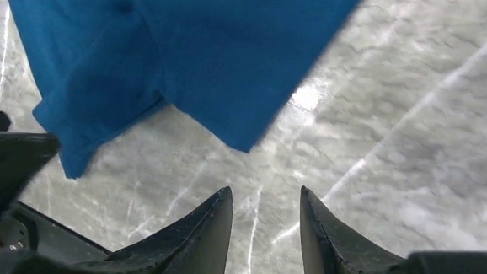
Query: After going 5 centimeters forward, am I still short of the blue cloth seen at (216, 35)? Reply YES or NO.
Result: YES
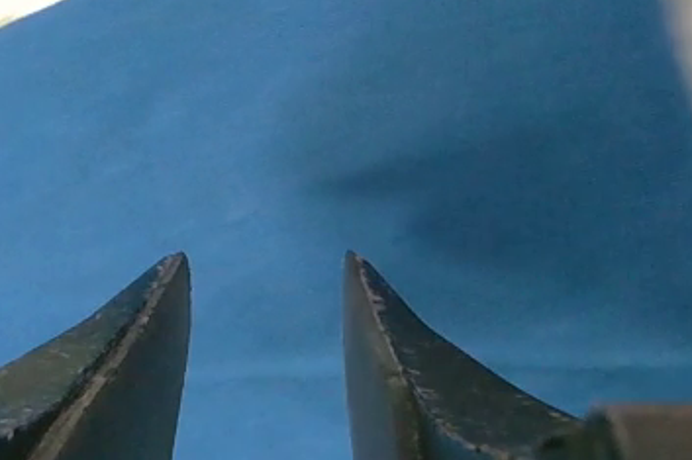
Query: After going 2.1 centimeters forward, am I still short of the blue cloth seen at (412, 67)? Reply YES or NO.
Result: YES
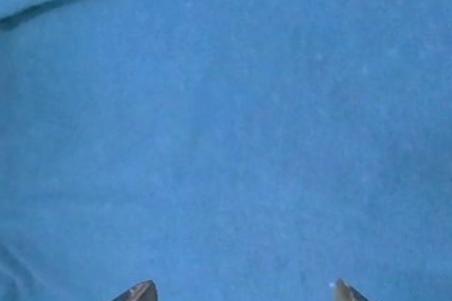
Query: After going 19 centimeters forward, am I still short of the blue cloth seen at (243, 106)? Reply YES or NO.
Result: NO
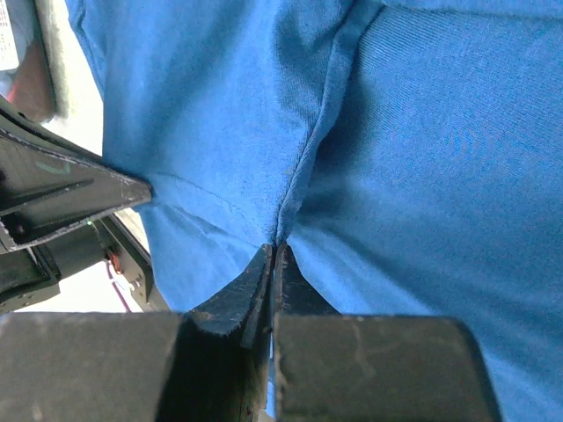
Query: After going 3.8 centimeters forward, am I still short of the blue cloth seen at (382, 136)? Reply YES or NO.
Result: NO
